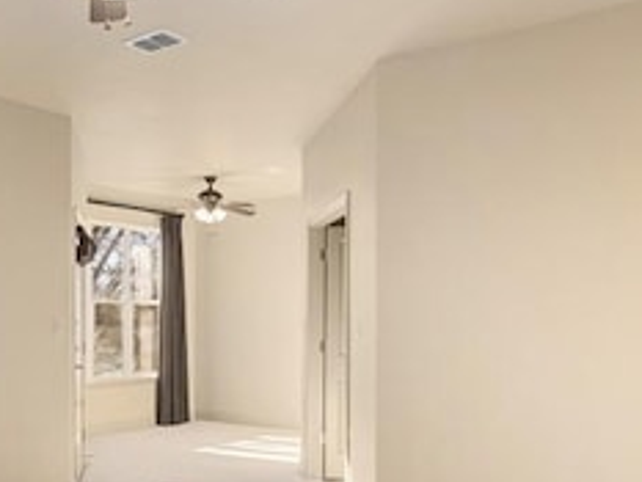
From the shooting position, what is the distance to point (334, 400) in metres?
6.74

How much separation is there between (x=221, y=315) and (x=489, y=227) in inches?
241

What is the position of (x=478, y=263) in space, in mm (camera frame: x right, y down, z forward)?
(795, 135, 4407)

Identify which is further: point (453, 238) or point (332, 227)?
point (332, 227)

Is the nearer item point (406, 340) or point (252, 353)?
point (406, 340)

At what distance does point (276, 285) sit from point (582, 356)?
5894 millimetres

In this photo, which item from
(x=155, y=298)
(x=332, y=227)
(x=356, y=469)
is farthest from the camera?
(x=155, y=298)

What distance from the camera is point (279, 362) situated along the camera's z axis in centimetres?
956

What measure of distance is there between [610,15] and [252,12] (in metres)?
1.64

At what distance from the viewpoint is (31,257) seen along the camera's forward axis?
538cm

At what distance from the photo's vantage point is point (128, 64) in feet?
15.5

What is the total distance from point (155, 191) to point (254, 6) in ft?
17.7

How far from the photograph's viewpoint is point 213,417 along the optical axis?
1004 centimetres

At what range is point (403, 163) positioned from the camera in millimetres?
4701

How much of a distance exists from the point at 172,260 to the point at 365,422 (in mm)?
5196

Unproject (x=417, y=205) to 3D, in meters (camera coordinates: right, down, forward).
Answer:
(0.51, -0.17, 4.65)

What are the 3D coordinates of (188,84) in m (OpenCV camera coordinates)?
(-0.82, -0.94, 5.11)

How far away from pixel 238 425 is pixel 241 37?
634 centimetres

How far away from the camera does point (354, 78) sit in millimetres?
5095

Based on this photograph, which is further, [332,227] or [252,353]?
[252,353]

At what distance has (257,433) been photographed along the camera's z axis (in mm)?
9103

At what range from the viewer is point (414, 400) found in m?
4.54

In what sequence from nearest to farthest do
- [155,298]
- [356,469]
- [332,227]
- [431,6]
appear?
[431,6] → [356,469] → [332,227] → [155,298]
